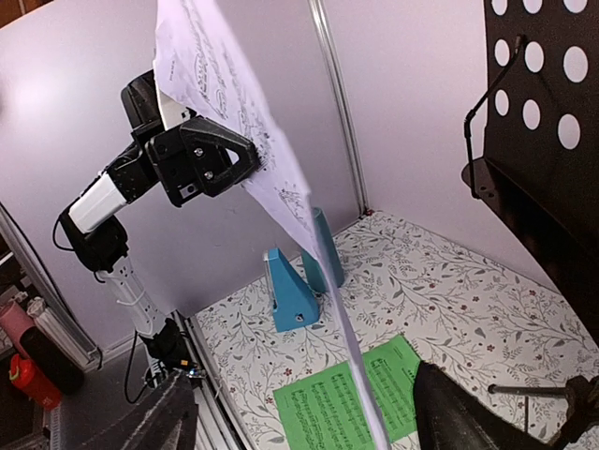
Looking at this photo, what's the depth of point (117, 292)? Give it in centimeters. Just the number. 53.8
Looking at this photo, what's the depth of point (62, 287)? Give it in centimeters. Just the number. 68.8
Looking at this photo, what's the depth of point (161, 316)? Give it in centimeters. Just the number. 62.4
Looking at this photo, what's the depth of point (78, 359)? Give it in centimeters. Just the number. 73.2
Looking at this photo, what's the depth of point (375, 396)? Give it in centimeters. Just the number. 53.0
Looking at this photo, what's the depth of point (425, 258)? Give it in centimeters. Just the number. 82.1
